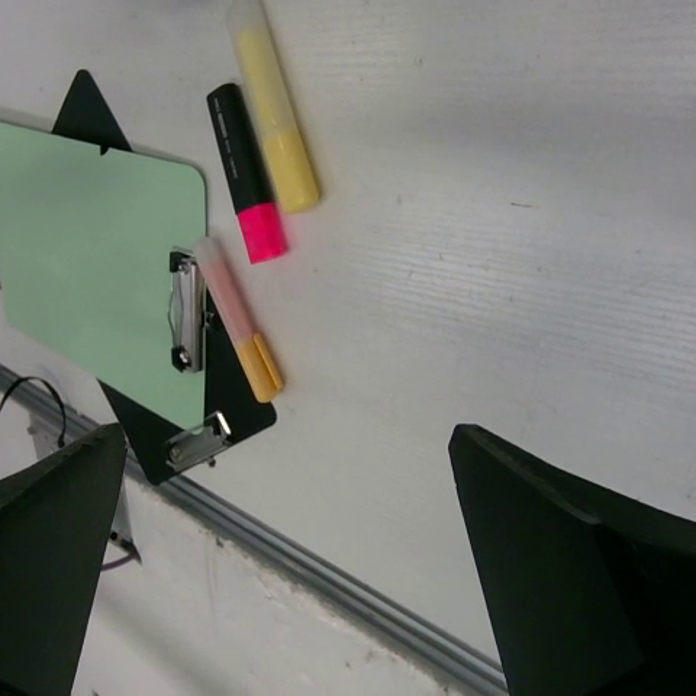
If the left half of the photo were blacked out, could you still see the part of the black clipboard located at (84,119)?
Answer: No.
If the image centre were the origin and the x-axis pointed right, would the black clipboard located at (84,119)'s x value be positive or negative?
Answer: Negative.
